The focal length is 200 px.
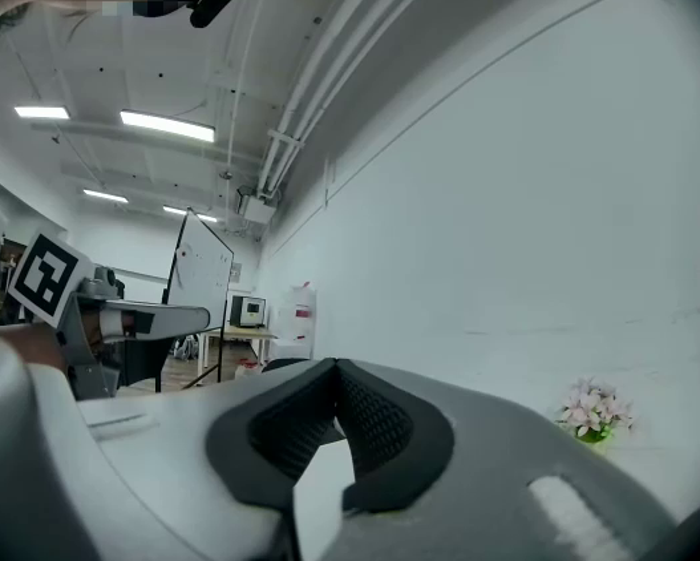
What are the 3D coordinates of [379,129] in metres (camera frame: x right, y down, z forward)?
(0.226, -1.081, 1.220)

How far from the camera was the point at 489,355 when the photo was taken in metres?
0.55

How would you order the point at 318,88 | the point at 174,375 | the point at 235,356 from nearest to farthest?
the point at 318,88
the point at 174,375
the point at 235,356

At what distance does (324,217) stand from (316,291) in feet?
2.22

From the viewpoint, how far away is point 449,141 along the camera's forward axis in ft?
2.36

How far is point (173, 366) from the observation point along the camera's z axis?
2.37m

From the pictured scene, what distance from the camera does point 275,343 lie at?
150.7 cm

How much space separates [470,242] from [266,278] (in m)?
3.80

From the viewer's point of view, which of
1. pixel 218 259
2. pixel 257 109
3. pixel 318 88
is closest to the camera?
pixel 318 88

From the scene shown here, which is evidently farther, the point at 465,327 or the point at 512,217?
the point at 465,327

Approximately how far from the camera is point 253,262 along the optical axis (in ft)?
16.66

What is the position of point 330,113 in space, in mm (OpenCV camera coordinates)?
(-221, -2058, 2005)

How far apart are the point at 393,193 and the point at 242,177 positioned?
3.12 meters

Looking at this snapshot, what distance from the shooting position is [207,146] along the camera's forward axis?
2.30m

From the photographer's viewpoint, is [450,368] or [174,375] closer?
[450,368]

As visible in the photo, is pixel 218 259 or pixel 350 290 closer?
pixel 350 290

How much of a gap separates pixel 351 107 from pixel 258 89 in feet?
3.98

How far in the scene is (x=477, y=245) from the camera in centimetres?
62.2

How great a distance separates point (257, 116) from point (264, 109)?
16.5 centimetres

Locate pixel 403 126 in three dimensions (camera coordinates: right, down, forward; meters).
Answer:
(0.322, -0.882, 0.964)

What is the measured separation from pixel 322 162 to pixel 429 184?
1.68 metres

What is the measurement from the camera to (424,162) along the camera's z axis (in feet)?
2.76

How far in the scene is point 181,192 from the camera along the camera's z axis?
3210mm
